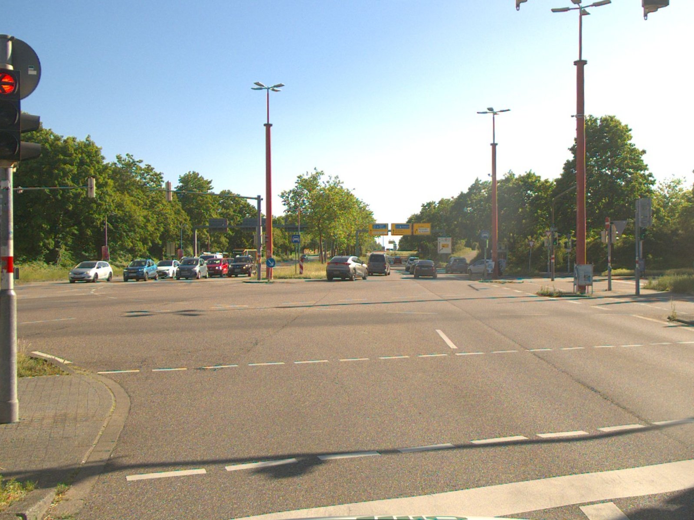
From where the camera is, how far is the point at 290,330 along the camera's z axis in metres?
15.1

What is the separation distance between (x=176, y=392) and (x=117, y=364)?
8.26ft

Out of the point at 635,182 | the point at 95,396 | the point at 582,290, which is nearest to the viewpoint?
the point at 95,396

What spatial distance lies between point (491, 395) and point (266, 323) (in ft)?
29.7

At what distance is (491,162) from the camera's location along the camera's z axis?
54.6m

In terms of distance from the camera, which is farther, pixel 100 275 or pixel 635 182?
pixel 635 182

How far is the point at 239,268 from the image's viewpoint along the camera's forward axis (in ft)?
180

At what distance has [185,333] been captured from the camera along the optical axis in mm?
14451

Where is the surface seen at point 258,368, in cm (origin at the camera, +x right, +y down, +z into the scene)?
(-127, 149, 1010)

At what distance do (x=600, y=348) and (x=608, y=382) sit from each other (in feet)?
11.8

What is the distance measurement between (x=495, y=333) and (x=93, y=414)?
9404mm

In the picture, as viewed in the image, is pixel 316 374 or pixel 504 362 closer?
pixel 316 374

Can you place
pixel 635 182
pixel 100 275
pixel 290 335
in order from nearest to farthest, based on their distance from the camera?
pixel 290 335 < pixel 100 275 < pixel 635 182

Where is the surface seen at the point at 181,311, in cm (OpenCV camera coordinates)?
(-463, 138, 1985)

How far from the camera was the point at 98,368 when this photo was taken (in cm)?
1021

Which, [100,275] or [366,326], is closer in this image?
[366,326]

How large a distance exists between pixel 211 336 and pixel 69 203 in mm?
54008

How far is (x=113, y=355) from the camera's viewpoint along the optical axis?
1140 centimetres

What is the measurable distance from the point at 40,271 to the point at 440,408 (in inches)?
2516

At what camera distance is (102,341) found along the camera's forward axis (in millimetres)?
13207

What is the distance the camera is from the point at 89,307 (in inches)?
895

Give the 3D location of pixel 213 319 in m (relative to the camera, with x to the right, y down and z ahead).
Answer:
(-3.35, 1.43, 17.77)

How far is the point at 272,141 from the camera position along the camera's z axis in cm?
4819
